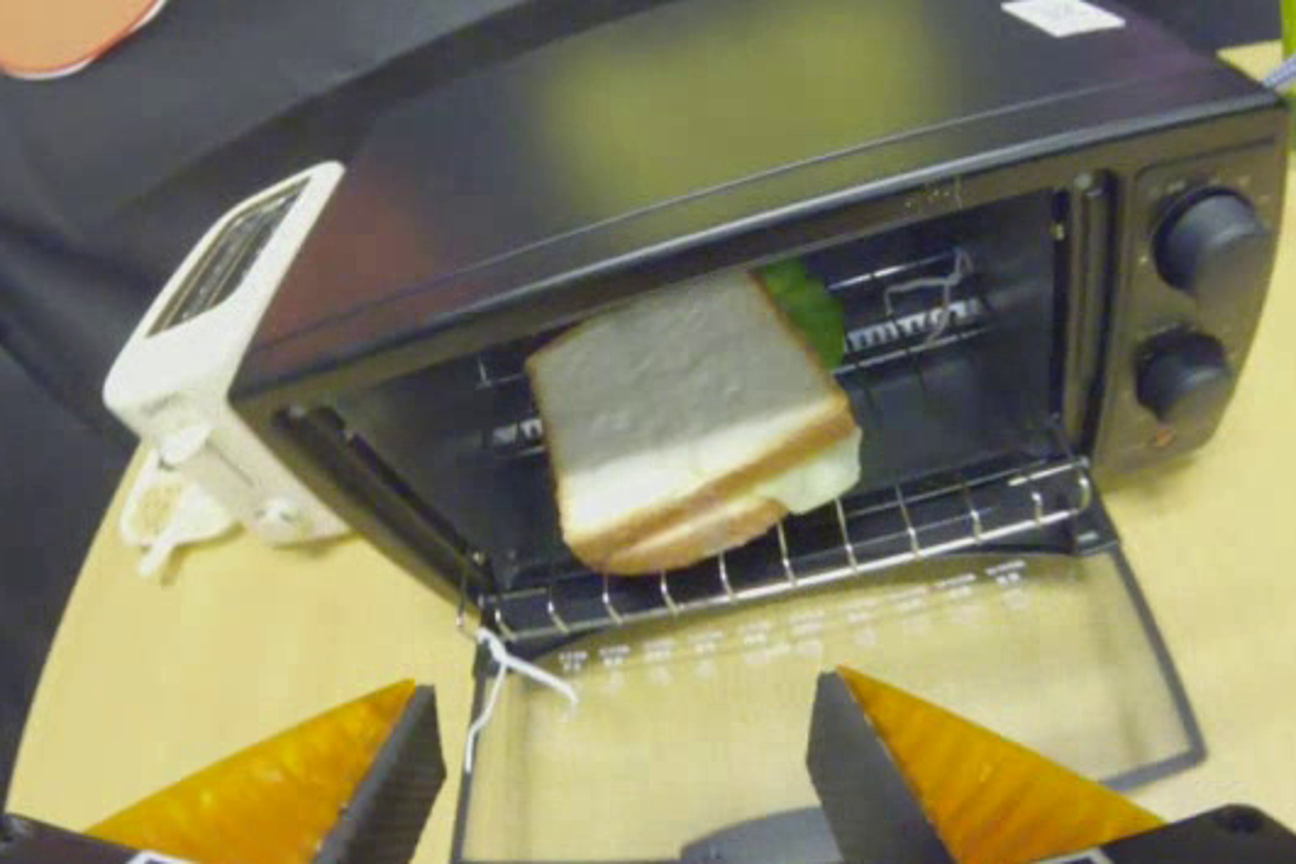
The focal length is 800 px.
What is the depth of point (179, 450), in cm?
33.5
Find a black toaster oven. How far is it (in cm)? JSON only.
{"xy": [896, 118], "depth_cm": 17.6}
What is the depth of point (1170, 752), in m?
0.188
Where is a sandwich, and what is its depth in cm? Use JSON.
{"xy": [701, 435], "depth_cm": 23.5}
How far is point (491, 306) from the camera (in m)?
0.181
